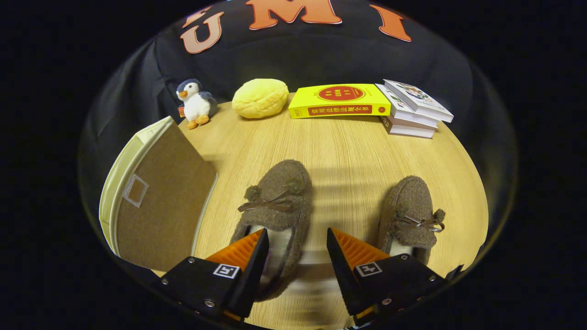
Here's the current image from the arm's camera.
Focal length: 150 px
Between the wooden table at pixel x=348, y=151 and the yellow bun-shaped toy at pixel x=260, y=97, the more distant from the lens is the yellow bun-shaped toy.
Between the yellow book at pixel x=339, y=101 and point x=206, y=238, the more distant from the lens is the yellow book at pixel x=339, y=101.
Between the plush penguin at pixel x=194, y=103 and point x=410, y=209, the more distant from the lens is the plush penguin at pixel x=194, y=103.
Between point x=414, y=224 and point x=365, y=198, the more distant from the lens is point x=365, y=198.
Between point x=358, y=80 and point x=297, y=137, the more distant from the lens is point x=358, y=80.
Point x=379, y=80 lies at roughly 420 mm from the camera.
